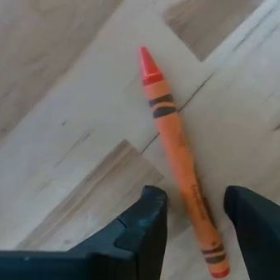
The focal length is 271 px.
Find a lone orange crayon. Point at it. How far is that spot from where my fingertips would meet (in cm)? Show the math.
Where the fingertips would meet: pixel (205, 199), depth ≈ 11.0 cm
Lone orange crayon: pixel (180, 158), depth ≈ 9.8 cm
Forward = object depth - fingertip depth = 9.8 - 11.0 = -1.2 cm
Right of the fingertips ≈ -1.0 cm
Down from the fingertips ≈ -1.7 cm
Straight-line distance = √(forward² + right² + down²) = √((-1.2)² + (-1.0)² + (-1.7)²) = 2.3 cm
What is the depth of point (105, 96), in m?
0.097
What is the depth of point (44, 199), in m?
0.107
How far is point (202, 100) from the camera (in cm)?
9.6
